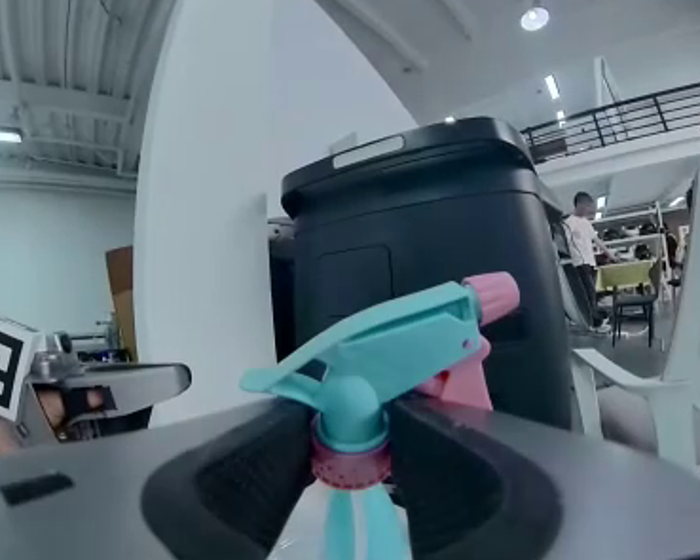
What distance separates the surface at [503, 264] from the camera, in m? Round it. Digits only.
0.4

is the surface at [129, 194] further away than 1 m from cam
Yes

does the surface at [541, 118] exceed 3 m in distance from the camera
Yes

